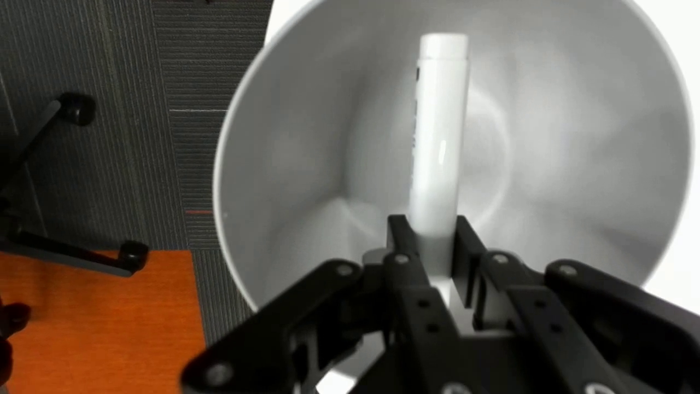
How far does pixel (x=550, y=355) sit from the glossy white tubular marker at (x=442, y=125) (cm)?
8.5 cm
Need depth of the smooth grey bowl at (x=285, y=137) from the camera. In cm, please.
16.9 cm
Depth estimate for pixel (x=13, y=335), please. In cm, please.
111.0 cm
Tell me how far into the scene the glossy white tubular marker at (x=442, y=125) sits, measured from the camera. In cm, please.
14.1 cm
What is the depth value of pixel (x=221, y=273) (cm)?
104.6 cm
I want to know how far pixel (x=657, y=160) is from the camera. In cm, please.
15.4 cm
What's the depth of pixel (x=91, y=164) in this frame (cm)?
94.4 cm
How far off is pixel (x=260, y=251) from whoever took this picture (cm)?
17.1 cm
